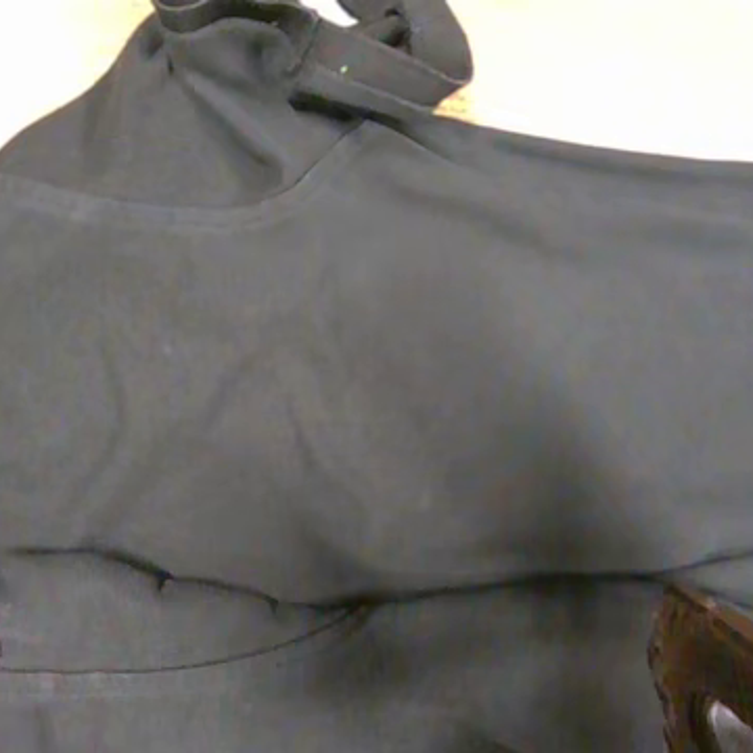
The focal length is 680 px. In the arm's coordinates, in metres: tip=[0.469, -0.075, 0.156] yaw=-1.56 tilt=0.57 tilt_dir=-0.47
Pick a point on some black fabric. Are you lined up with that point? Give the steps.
Black fabric: at (350, 377)
Spot straight below the gripper: (199, 484)
Gap right in the picture ≈ 0.058 m
Gap up in the picture ≈ 0.041 m
Picture right, in the arm's axes = (cos(yaw), sin(yaw)) = (cos(-1.56), sin(-1.56)) = (0.011, -1.000)
Picture up, in the arm's axes = (-sin(yaw), cos(yaw)) = (1.000, 0.011)
Move = gap right · picture right + gap up · picture up = 0.058 · (0.011, -1.000) + 0.041 · (1.000, 0.011) = (0.042, -0.058) m
New position = tip + move = (0.469, -0.075) + (0.042, -0.058) = (0.511, -0.133) m
Length of the move = √(0.042² + (-0.058)²) = 0.072 m
Lined up (within 0.02 m)? 0.072 ≥ 0.02, so no
